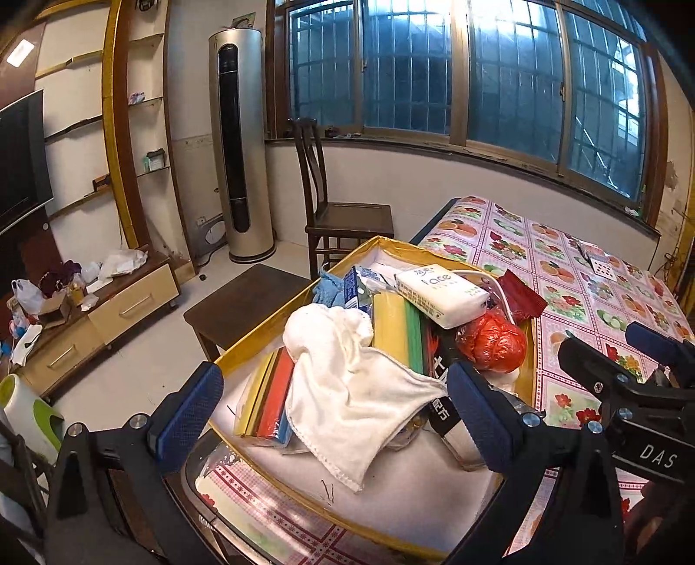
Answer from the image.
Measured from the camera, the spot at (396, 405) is 13.7cm away.
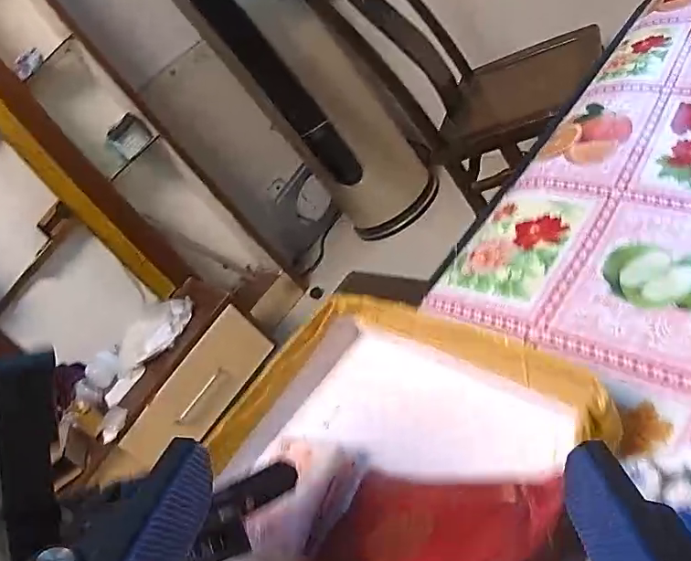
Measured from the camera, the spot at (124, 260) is 190.6cm away.
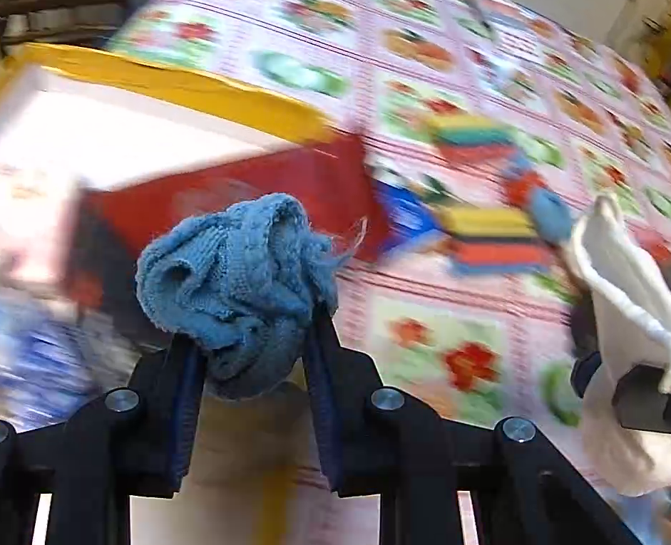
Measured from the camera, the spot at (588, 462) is 24.8cm away.
